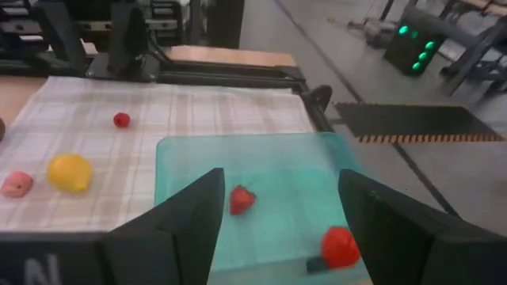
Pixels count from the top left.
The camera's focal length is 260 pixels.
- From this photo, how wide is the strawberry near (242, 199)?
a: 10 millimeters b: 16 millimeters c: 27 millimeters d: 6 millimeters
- c: 27 millimeters
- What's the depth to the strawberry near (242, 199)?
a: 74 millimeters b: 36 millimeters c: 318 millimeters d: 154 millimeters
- c: 318 millimeters
